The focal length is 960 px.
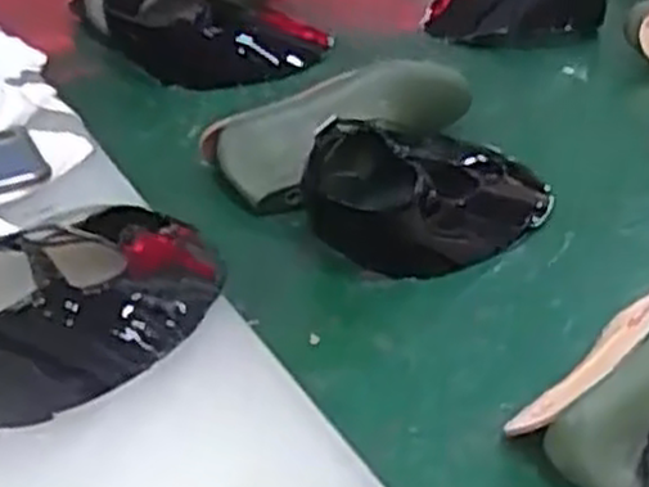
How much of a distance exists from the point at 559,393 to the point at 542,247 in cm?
19.9

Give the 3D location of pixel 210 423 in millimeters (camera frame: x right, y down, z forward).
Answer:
(-59, 97, 536)

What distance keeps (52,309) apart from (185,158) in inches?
17.40

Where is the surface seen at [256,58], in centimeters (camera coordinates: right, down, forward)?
(-6.8, -19.5, 103.8)

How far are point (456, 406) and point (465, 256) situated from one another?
16.7 centimetres

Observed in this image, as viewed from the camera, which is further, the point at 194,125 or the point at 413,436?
the point at 194,125

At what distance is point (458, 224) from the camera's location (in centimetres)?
76.5

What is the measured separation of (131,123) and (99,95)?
0.057 m

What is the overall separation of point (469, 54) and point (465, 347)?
0.529 m

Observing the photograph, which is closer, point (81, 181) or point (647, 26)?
point (81, 181)

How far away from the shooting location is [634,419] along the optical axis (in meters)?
0.527

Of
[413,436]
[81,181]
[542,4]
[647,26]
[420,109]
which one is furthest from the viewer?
[542,4]

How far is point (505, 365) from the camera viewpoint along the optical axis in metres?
0.634

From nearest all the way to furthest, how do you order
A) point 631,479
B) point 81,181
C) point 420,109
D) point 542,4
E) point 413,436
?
point 631,479
point 413,436
point 81,181
point 420,109
point 542,4

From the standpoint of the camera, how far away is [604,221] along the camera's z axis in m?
0.770

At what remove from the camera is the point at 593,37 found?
3.398 feet

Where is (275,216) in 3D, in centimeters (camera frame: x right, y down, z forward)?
(-3.7, -2.2, 79.5)

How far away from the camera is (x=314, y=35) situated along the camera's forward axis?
107.5 cm

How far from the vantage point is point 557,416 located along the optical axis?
0.546m

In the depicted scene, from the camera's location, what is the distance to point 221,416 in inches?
21.10

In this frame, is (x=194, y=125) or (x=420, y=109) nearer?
(x=420, y=109)

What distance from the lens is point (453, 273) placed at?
2.398ft

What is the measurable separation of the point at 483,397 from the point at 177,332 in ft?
0.638
